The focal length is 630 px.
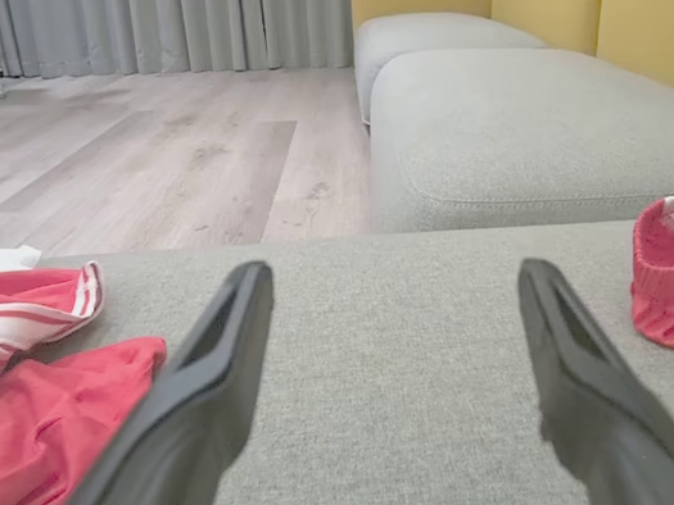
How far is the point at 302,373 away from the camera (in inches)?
12.26

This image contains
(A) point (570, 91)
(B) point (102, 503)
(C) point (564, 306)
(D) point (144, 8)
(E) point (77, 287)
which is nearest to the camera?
(B) point (102, 503)

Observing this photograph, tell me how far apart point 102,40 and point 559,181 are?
355.6 centimetres

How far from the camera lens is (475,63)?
49.99 inches

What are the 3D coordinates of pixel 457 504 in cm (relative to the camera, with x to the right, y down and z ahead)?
(4.5, 9.4, 23.4)

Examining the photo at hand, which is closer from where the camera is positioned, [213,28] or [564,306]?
[564,306]

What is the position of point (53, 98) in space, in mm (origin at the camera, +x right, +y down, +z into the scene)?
(-1342, -740, 3066)

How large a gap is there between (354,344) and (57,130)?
245.0cm

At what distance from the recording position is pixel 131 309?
39.5 cm

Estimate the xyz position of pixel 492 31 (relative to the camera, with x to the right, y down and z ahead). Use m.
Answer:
(0.512, -0.730, 2.000)

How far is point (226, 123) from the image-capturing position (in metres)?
2.44

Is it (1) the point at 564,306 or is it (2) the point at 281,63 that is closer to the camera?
(1) the point at 564,306

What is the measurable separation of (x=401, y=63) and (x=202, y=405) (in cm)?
145.2

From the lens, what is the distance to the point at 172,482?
7.0cm

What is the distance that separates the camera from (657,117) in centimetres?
80.9

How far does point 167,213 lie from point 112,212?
5.65 inches

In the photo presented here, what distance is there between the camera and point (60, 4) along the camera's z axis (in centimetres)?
356.2

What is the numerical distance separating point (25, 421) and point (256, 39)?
3622 millimetres

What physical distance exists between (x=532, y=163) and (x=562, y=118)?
0.16 meters

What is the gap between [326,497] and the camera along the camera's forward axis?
242mm

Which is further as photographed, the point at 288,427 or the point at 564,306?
the point at 288,427

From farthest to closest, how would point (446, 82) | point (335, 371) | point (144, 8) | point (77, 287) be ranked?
point (144, 8)
point (446, 82)
point (77, 287)
point (335, 371)

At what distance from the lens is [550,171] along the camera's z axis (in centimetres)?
67.8
